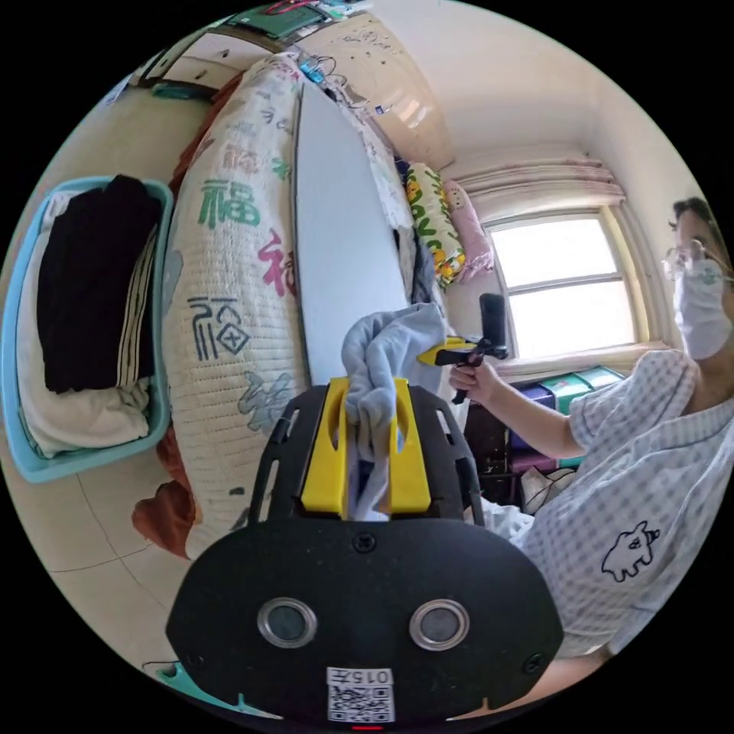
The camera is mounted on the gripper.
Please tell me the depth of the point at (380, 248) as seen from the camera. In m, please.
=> 0.598 metres
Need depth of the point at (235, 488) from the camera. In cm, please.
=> 19.2 centimetres
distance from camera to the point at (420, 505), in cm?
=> 5.9 centimetres
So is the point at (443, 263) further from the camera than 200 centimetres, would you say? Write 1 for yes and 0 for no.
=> 0
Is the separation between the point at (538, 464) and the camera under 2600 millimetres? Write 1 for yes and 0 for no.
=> 1
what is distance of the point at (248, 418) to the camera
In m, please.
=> 0.216 metres
